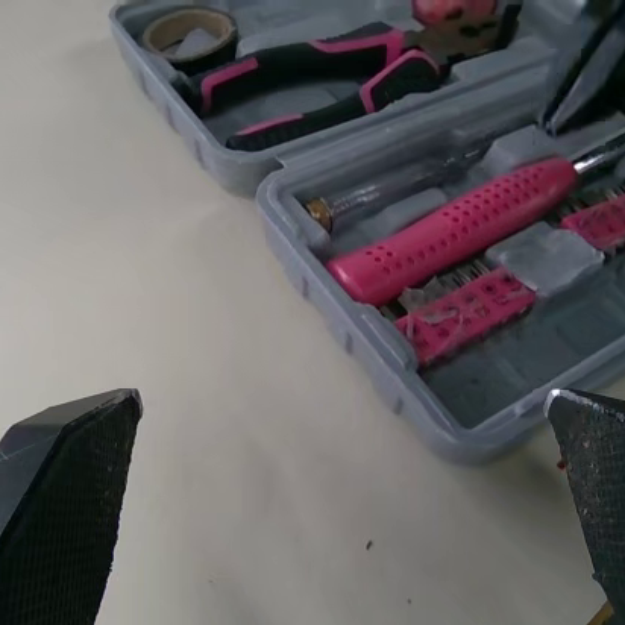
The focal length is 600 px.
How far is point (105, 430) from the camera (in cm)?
8.8
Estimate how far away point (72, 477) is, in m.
0.074
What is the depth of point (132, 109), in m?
0.263
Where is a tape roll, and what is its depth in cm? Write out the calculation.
Location: (184, 26)
Opposite edges: (141, 40), (237, 40)
Size in pixels = 237 - 141 = 96 px
Physical size ~ 4.1 cm
Distance = focal length * physical size / size in pixels = 600 * 4.1 / 96 = 25.6 cm
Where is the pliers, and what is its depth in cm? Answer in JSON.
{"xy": [396, 61], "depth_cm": 24.5}
